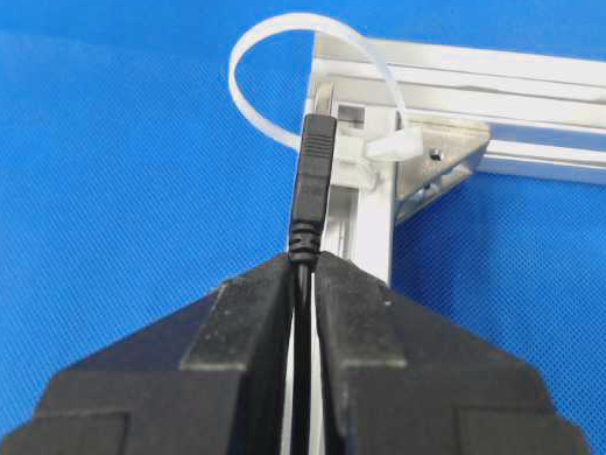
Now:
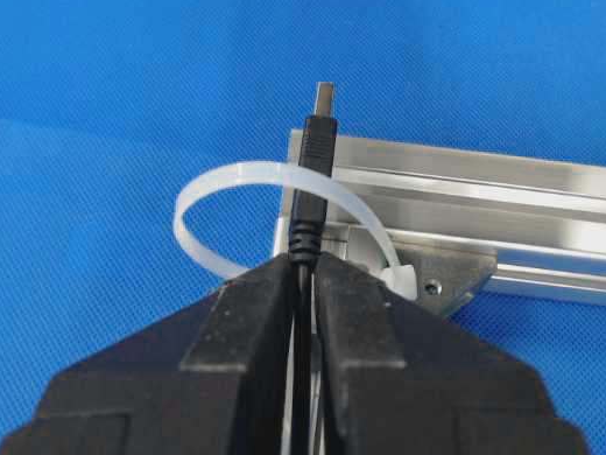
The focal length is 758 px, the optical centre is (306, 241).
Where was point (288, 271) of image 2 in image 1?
on the gripper
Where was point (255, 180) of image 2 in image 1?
[295, 24]
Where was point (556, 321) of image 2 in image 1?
[546, 198]
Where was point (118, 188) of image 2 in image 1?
[169, 93]
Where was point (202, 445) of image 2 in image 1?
on the gripper
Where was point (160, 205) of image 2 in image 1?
[205, 107]
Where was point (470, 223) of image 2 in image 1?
[470, 104]
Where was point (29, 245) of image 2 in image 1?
[95, 138]
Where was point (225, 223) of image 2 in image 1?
hidden
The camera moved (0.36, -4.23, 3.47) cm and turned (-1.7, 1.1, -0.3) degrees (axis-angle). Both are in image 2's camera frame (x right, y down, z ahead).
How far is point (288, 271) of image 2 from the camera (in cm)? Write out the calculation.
Match in image 1: it moves with the camera, so can't triangulate
Estimated depth ≈ 14.5 cm
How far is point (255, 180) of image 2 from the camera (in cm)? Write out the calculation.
Match in image 1: (295, 24)
Lens distortion: small
With the camera's turn undone = (295, 24) rotated by (1.7, -1.1, 0.3) degrees = (281, -1)
Shift in y = -1 - 180 = -181 px
Pixels from centre = -1 - 241 = -242 px
Depth = (focal length × move down - pixels from centre × move ahead) / shift = (758 × (-4.23) - (-242) × 3.47) / (-181) = (-3206.34 - (-839.74)) / (-181) = -2366.6 / (-181) = 13.1 cm
